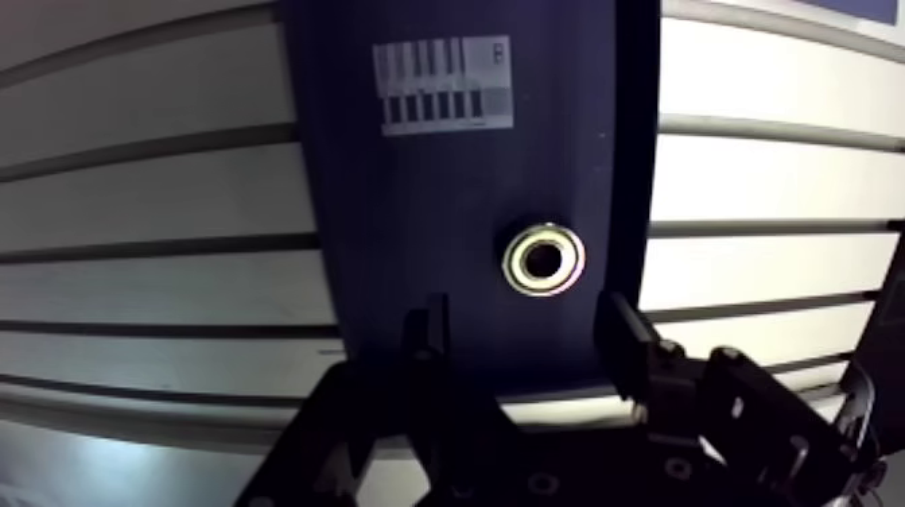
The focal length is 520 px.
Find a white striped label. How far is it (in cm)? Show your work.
Location: (445, 84)
Edge pixels: (376, 89), (510, 81)
Apparent span = √((510 - 376)² + (89 - 81)²) = 134 px
Physical span ≈ 5.0 cm
Distance = focal length × physical span / apparent span = 520 × 5.0 / 134 = 19.4 cm
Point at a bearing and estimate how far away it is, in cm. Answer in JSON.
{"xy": [544, 259], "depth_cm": 21.7}
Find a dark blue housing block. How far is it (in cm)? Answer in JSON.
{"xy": [403, 202], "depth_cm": 20.8}
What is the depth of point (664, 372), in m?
0.118
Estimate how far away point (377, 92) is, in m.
0.186
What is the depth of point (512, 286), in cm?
21.8
